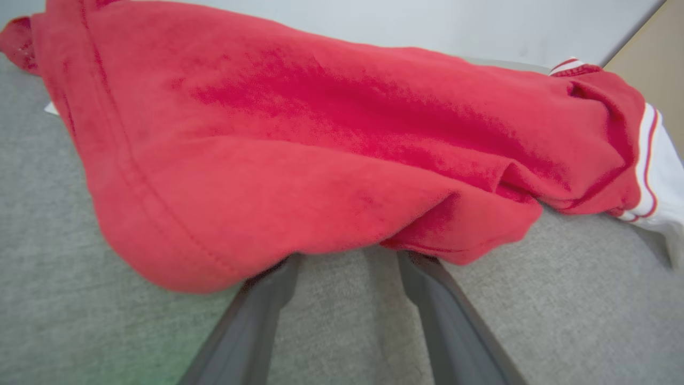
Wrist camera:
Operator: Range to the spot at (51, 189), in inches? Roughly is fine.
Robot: About 4 inches.
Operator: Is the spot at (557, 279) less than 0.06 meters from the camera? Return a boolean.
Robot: False
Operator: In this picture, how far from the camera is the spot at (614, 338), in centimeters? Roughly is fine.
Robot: I'd say 11 centimeters.
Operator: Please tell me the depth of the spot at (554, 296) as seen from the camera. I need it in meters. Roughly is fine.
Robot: It's 0.12 meters away.
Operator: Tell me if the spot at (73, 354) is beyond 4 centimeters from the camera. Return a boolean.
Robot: True
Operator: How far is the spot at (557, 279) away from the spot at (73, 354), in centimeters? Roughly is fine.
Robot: Straight line: 19 centimeters.
